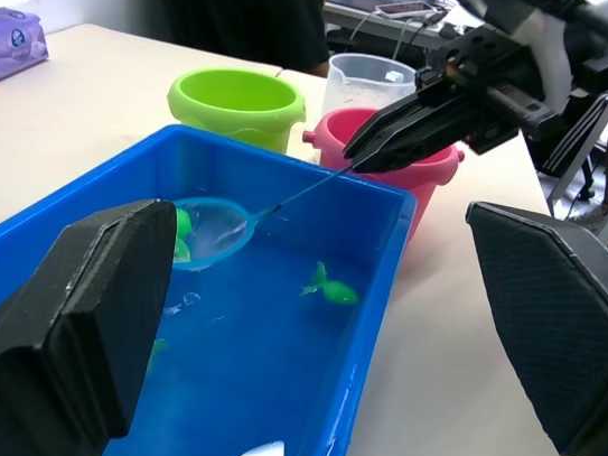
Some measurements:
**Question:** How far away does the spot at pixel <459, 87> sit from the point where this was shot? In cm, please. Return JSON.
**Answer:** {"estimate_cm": 23.6}

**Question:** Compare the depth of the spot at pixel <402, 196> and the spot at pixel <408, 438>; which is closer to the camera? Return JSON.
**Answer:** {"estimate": "spot at pixel <408, 438>"}

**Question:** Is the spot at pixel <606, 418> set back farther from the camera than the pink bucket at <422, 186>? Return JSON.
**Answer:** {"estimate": false}

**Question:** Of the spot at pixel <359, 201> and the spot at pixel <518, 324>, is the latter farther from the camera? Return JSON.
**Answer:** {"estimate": false}

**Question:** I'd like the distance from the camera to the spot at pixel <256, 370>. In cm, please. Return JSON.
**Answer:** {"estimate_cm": 23.3}

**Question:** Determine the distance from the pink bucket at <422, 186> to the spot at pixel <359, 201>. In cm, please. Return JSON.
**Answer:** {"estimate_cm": 4.1}

